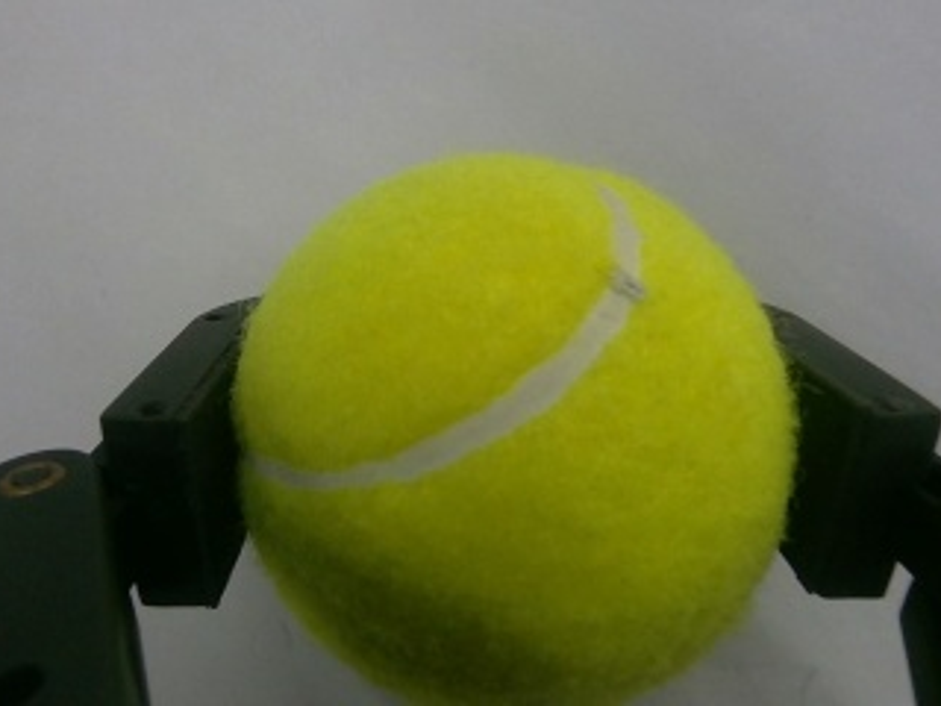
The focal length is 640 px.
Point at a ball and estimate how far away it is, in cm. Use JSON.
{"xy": [510, 395], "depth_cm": 6.3}
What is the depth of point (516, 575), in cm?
6.0
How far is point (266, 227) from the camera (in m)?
0.131
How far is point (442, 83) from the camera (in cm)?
13.6
